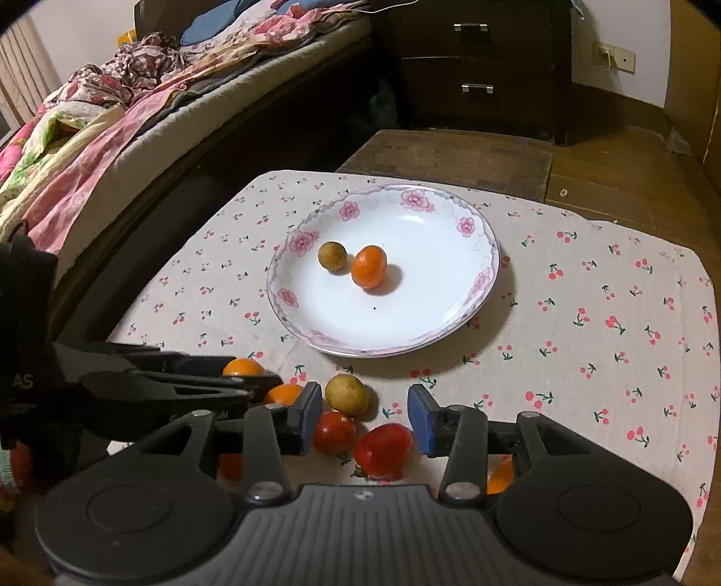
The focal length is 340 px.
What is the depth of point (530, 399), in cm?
20.0
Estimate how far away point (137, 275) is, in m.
0.383
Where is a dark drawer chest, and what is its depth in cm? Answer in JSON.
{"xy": [472, 64], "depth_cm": 73.1}
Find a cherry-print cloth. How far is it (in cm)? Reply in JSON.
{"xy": [594, 330], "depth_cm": 21.2}
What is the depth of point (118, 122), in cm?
34.4
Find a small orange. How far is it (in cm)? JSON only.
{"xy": [369, 265], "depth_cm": 26.0}
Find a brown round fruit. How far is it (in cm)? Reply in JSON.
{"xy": [331, 255], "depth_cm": 28.5}
